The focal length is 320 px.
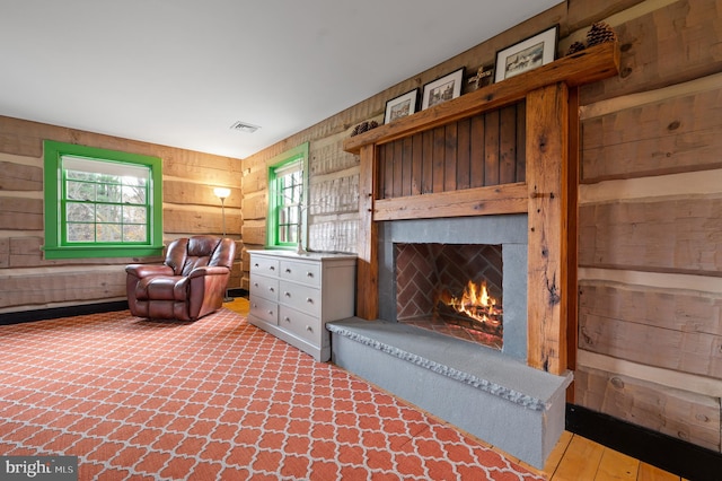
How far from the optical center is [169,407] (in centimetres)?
197

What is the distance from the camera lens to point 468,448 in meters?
1.64

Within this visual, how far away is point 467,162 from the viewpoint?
217 centimetres

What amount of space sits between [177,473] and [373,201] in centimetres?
218

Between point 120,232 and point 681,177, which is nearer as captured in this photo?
point 681,177

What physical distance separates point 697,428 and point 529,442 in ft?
2.38

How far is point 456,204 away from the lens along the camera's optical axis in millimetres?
2191

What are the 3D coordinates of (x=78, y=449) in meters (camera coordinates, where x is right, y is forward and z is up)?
(-1.39, 1.56, -1.03)

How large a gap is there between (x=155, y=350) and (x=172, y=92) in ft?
8.11

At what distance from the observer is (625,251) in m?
1.63

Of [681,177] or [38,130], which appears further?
[38,130]

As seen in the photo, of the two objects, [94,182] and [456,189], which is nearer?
[456,189]

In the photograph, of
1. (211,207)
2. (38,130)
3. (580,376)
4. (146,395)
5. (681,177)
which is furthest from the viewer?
(211,207)

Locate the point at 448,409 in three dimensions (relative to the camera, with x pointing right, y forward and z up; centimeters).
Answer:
(51, 187, -99)

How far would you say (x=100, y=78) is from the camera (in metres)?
2.86

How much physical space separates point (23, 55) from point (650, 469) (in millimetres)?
4863

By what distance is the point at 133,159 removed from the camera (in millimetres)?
4578

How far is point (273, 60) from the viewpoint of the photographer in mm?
2537

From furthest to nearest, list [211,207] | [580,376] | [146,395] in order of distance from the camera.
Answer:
1. [211,207]
2. [146,395]
3. [580,376]

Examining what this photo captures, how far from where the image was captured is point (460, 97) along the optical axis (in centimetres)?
209

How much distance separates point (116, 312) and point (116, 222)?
126cm

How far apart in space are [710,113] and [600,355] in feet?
4.11

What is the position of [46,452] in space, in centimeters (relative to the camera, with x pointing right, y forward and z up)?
(-153, 154, -103)
